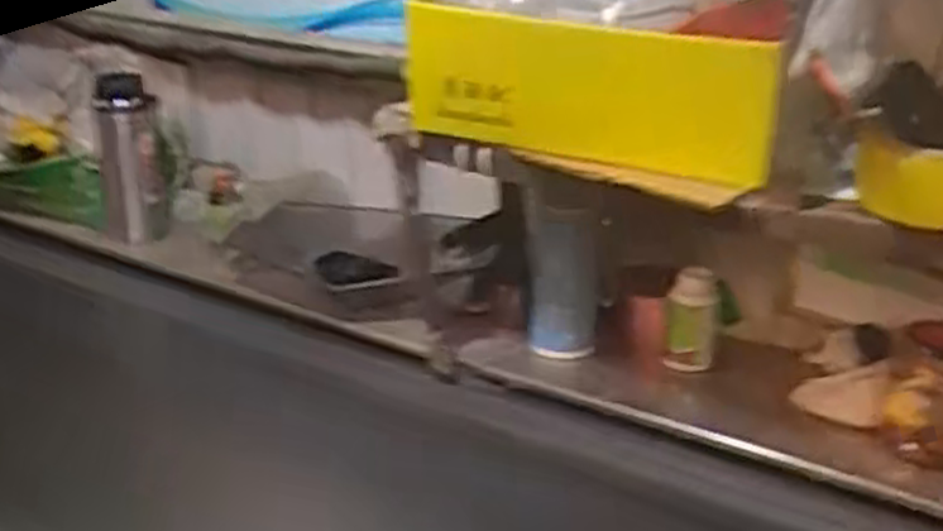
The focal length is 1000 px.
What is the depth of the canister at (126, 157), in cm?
129.7
